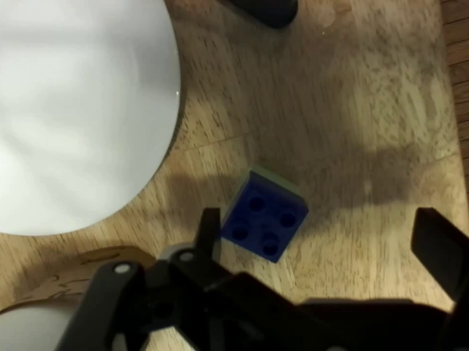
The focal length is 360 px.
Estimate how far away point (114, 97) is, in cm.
18.8
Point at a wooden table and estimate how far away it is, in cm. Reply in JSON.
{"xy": [375, 93], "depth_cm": 19.0}
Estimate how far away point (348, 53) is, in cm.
18.6
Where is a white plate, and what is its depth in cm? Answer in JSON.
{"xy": [48, 112], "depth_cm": 19.3}
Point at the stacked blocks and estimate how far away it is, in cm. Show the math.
Position in the image: (265, 217)
Edges: (235, 198), (294, 234)
Size in pixels = √((294 - 235)² + (234 - 198)²) = 69 px
True size ≈ 3.3 cm
Depth = focal length · true size / size in pixels = 360 · 3.3 / 69 = 17.2 cm
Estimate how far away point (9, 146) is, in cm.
19.9
